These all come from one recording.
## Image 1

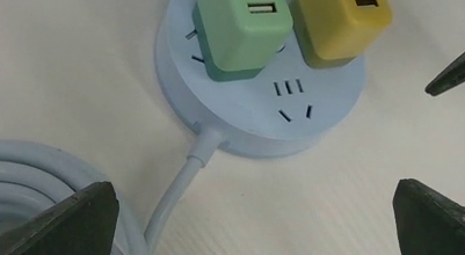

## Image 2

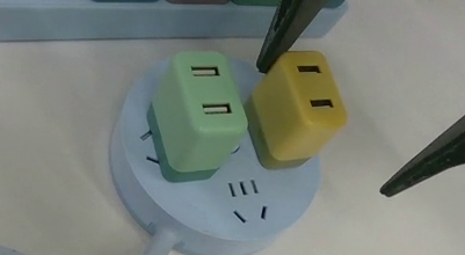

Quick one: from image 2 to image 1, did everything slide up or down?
Up
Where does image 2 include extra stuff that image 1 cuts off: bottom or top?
Top
